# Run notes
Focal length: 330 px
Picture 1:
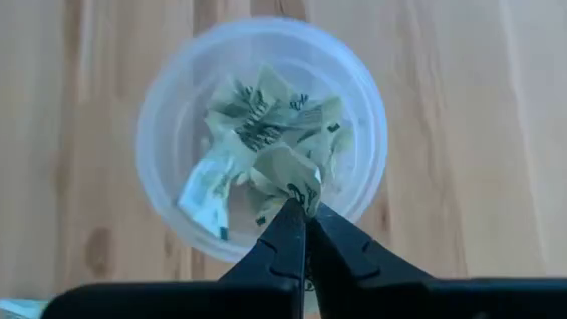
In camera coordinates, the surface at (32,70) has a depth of 0.249 meters.
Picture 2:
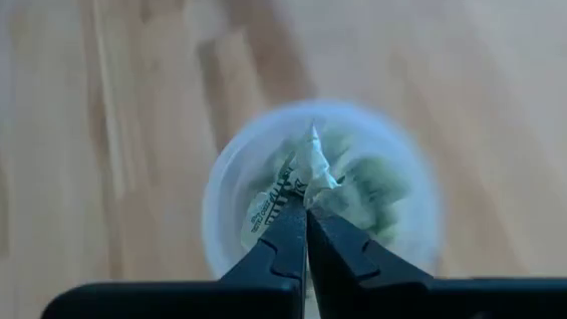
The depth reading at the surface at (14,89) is 0.294 meters.
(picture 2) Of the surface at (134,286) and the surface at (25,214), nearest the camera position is the surface at (134,286).
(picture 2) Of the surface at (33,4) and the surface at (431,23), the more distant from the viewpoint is the surface at (33,4).
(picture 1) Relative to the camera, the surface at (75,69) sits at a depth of 0.247 meters.
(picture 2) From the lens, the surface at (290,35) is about 0.274 meters away.
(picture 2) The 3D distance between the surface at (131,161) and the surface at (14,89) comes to 0.146 meters.
